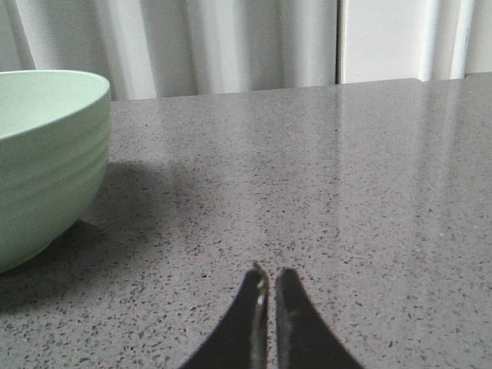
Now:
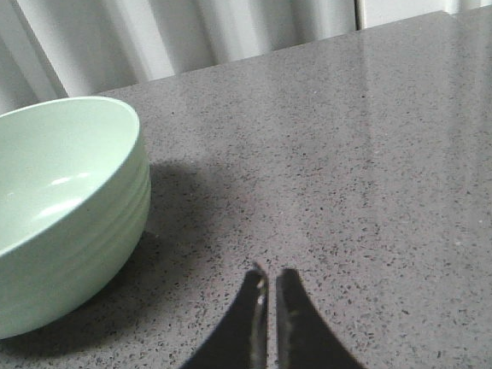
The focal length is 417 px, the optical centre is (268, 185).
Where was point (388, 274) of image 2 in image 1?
[344, 270]
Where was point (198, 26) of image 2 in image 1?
[186, 57]
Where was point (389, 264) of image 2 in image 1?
[346, 262]
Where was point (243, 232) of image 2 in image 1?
[198, 224]
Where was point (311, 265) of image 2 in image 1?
[265, 257]
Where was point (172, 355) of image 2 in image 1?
[95, 327]
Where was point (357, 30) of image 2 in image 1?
[336, 84]
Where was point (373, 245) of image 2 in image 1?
[332, 245]
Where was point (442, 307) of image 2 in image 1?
[397, 302]
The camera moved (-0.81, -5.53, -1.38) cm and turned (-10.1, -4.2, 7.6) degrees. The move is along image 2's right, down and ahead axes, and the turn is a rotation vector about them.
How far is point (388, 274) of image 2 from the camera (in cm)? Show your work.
Match in image 1: (344, 270)
Lens distortion: small
With the camera's turn undone = (344, 270) rotated by (10.1, 4.2, -7.6) degrees = (380, 184)
Parallax in y = 184 - 274 = -90 px
Pixels from centre = 184 - 185 = -1 px
Depth = (focal length · move down - pixels from centre · move ahead) / parallax = (417 · (-5.53) - (-1) · (-1.38)) / (-90) = (-2306.01 - 1.38) / (-90) = -2307.39 / (-90) = 25.6 cm
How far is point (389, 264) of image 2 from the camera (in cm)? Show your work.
Match in image 1: (346, 262)
Lens distortion: small
With the camera's turn undone = (346, 262) rotated by (10.1, 4.2, -7.6) degrees = (381, 175)
Parallax in y = 175 - 264 = -89 px
Pixels from centre = 175 - 185 = -10 px
Depth = (focal length · move down - pixels from centre · move ahead) / parallax = (417 · (-5.53) - (-10) · (-1.38)) / (-89) = (-2306.01 - 13.8) / (-89) = -2319.81 / (-89) = 26.1 cm
